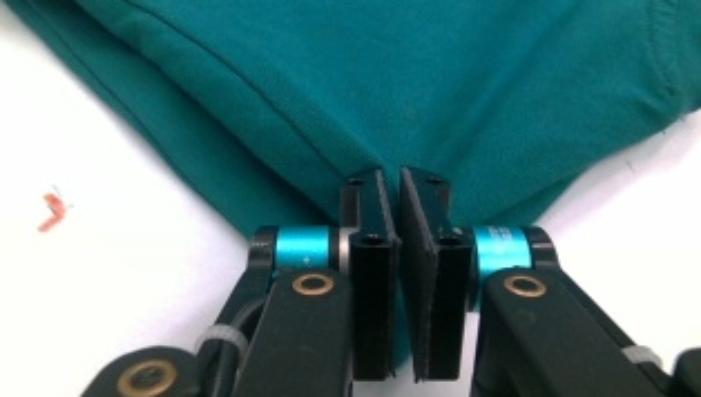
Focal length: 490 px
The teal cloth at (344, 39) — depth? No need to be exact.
0.16 m
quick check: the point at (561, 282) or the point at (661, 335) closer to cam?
the point at (561, 282)
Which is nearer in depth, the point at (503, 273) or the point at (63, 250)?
the point at (503, 273)
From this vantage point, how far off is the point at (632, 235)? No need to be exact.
0.14 m
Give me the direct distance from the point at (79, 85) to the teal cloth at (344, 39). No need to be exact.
0.08 m
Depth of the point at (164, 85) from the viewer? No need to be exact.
0.13 m
